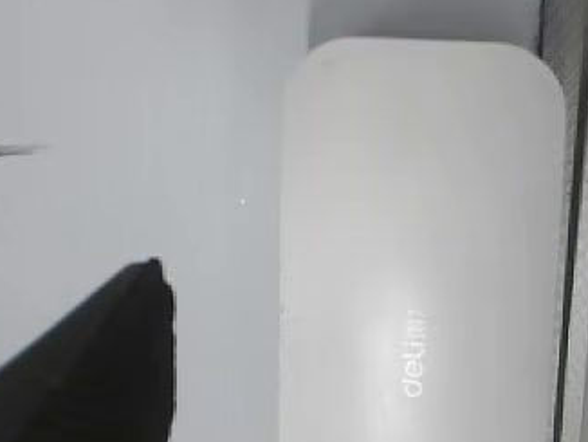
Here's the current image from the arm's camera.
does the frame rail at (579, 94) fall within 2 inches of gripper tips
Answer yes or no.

No.

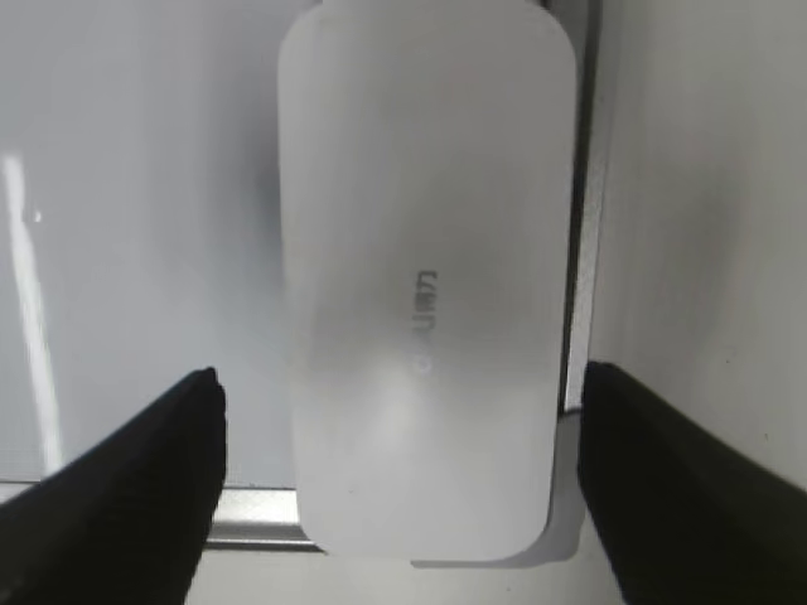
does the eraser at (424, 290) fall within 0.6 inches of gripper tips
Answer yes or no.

No.

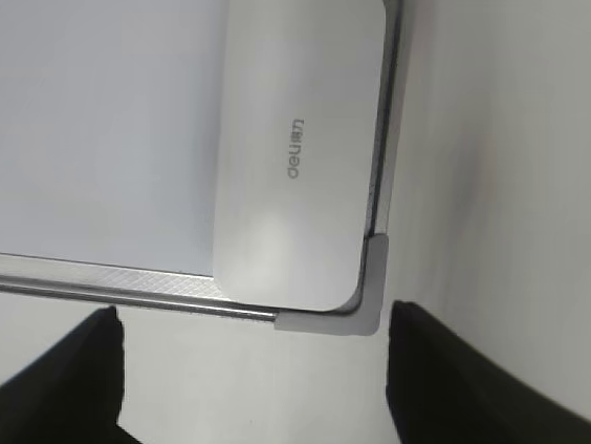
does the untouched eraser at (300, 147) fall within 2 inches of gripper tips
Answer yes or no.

No.

